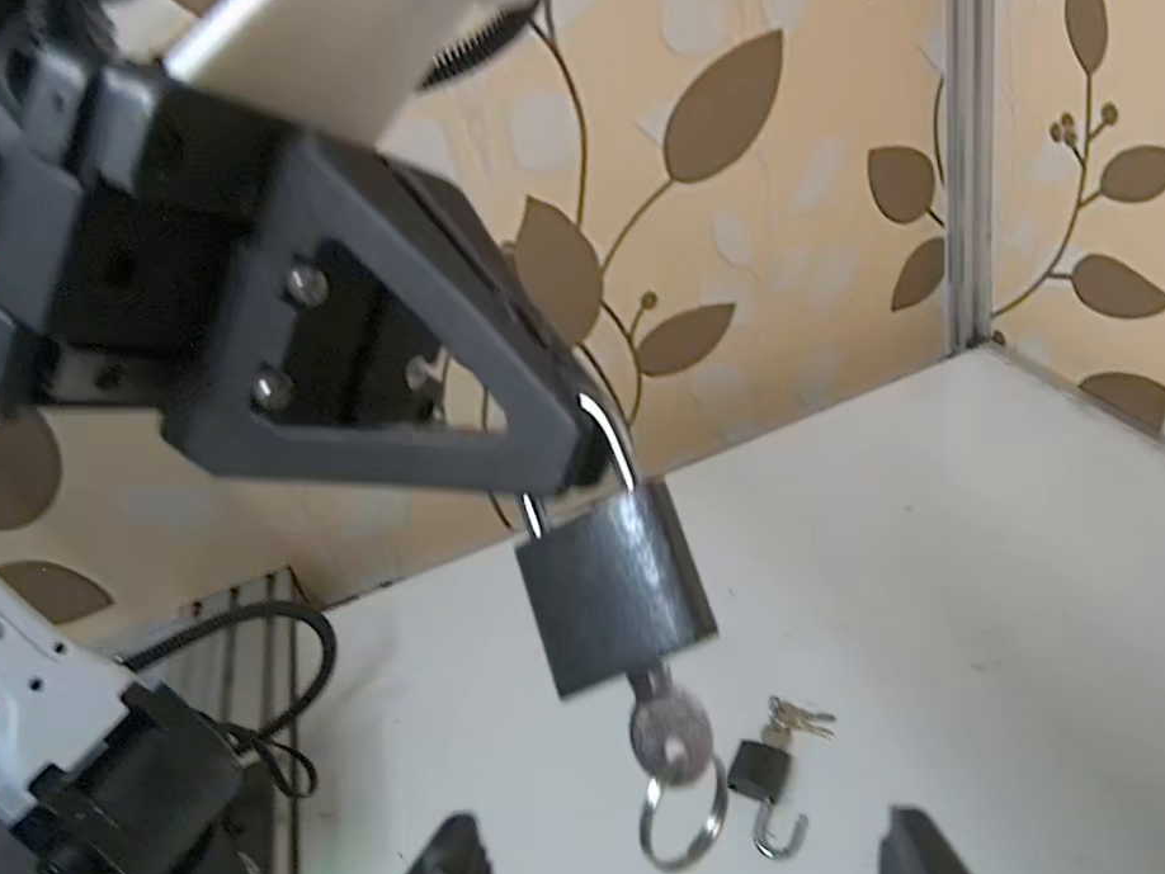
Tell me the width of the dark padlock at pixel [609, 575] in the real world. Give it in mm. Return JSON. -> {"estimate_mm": 31}
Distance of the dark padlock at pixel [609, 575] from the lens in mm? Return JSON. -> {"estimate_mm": 152}
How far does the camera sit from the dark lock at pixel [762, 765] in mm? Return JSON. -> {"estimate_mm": 510}
